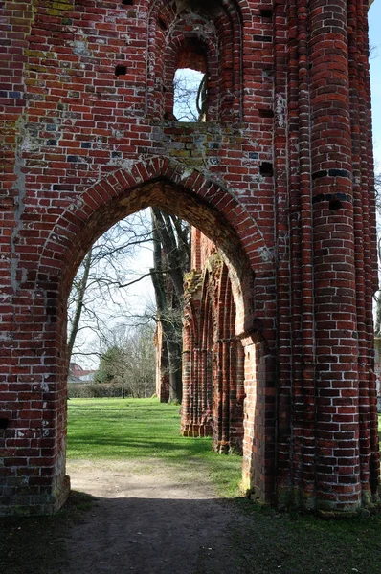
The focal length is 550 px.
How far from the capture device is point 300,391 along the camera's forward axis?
5996mm

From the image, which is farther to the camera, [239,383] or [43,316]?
[239,383]

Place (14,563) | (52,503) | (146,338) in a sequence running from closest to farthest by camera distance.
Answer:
(14,563) → (52,503) → (146,338)

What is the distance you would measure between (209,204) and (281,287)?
1310 mm

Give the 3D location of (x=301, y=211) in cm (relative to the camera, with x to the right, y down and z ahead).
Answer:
(126, -86, 629)

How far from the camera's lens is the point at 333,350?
5.90 metres

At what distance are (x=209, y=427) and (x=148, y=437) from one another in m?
1.65

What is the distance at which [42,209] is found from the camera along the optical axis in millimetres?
6242

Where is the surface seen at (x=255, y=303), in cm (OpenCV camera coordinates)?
(76, 20, 643)

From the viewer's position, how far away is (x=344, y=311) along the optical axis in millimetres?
5949

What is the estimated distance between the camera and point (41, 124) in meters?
6.36

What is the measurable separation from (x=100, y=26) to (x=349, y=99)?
10.3 feet

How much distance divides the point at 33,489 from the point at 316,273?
3.81 meters

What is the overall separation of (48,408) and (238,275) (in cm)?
295

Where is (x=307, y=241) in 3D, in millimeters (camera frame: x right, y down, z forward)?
(1320, -512, 6188)

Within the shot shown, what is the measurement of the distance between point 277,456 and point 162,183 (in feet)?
11.2

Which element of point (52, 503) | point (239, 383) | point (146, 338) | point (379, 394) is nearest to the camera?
point (52, 503)

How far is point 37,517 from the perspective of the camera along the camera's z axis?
5.67m

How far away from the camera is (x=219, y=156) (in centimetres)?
658

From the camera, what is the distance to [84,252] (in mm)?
7152

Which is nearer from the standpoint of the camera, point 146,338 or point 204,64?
point 204,64

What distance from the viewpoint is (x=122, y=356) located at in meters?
44.6

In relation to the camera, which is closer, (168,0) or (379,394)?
(168,0)
